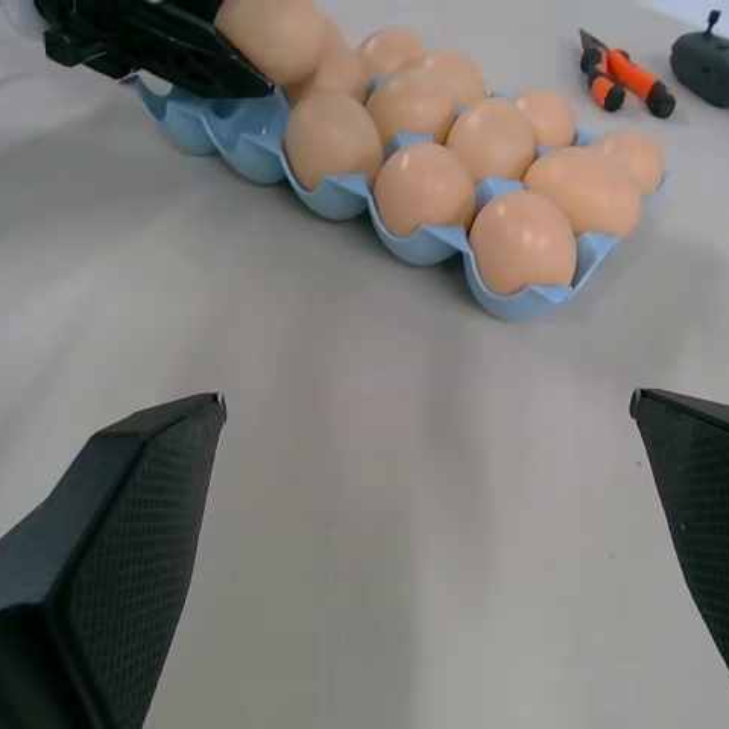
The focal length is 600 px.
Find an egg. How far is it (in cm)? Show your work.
Pixel: (426, 189)
Edges: (374, 195), (471, 180)
Span in pixels = sqrt((471 - 374)^2 + (195 - 180)^2) = 98 px
Real span: about 4.0 cm
Depth = focal length * real span / span in pixels = 600 * 4.0 / 98 = 24.5 cm
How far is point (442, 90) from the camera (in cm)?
28.6
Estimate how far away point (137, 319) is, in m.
0.22
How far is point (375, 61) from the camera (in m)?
0.33
